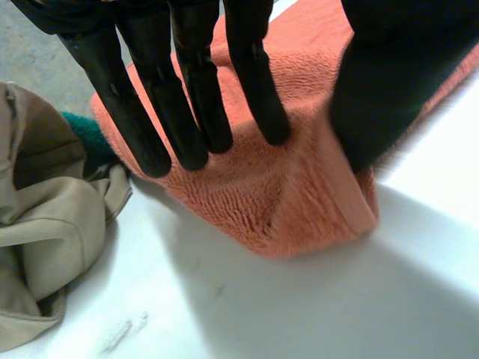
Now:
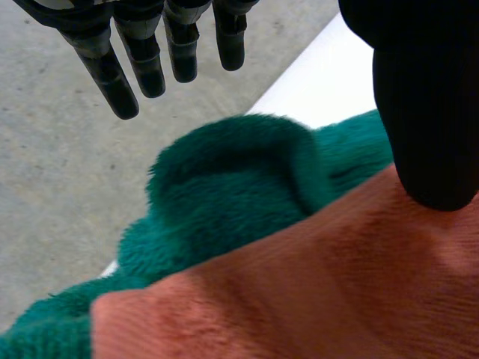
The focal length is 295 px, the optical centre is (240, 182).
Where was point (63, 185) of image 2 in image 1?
[50, 75]
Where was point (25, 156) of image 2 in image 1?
[21, 44]
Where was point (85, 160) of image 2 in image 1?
[70, 59]
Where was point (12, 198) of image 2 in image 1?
[9, 76]
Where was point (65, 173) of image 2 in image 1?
[53, 66]
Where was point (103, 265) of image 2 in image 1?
hidden
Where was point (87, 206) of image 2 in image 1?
[68, 96]
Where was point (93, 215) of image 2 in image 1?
[72, 104]
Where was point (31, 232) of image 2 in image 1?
hidden
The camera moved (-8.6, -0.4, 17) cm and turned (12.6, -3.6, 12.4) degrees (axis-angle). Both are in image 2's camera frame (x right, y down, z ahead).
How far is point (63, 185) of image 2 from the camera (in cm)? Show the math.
Same point in image 1: (50, 75)
Lens distortion: small
With the camera's turn undone = (50, 75) rotated by (-12.6, 3.6, -12.4) degrees = (71, 183)
Disparity in x = 71 - 63 = 8 px, too small to triangulate
Depth ≈ 43.1 cm
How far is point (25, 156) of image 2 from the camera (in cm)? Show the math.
Same point in image 1: (21, 44)
Lens distortion: small
With the camera's turn undone = (21, 44) rotated by (-12.6, 3.6, -12.4) degrees = (44, 163)
Disparity in x = 44 - 25 = 19 px
Pixels from centre = 44 - 240 = -196 px
Depth = (focal length · move right - pixels from centre · move ahead) / disparity = (295 · (-8.6) - (-196) · 17) / 19 = (-2537 - (-3332)) / 19 = 795 / 19 = 41.8 cm
